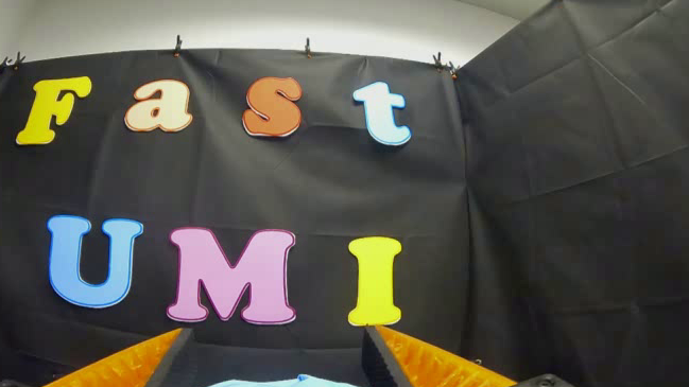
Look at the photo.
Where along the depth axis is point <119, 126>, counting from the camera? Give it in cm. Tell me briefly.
Point <119, 126> lies at roughly 94.2cm from the camera.
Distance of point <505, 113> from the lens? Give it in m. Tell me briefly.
The range from the camera to point <505, 113> is 0.984m.
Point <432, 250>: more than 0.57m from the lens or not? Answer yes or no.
Yes.
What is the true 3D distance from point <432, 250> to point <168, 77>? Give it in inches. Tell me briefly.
The vector from point <432, 250> to point <168, 77> has a length of 43.9in.
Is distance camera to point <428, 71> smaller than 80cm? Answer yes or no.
No.
